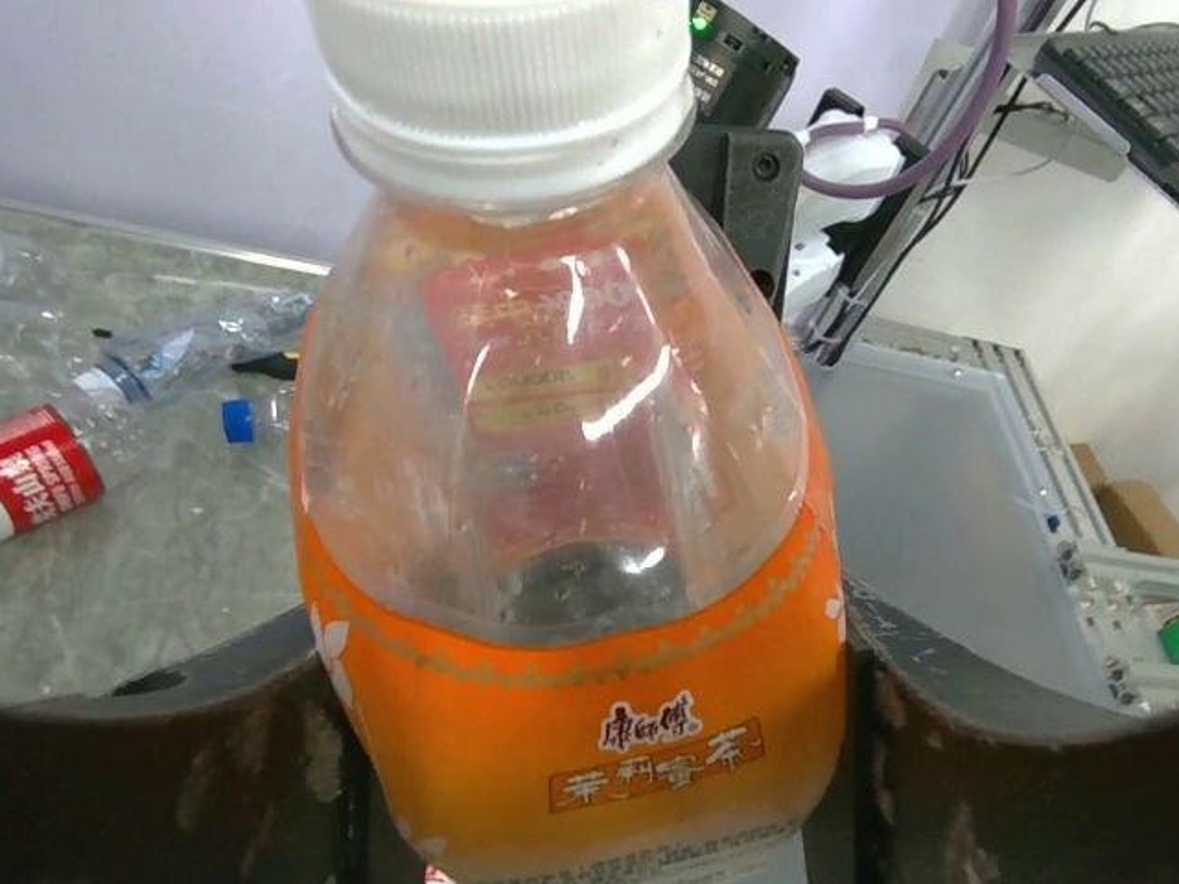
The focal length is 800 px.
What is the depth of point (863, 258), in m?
0.642
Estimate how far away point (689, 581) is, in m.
0.079
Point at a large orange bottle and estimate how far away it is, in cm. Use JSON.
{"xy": [559, 459], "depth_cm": 7.4}
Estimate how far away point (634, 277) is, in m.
0.076
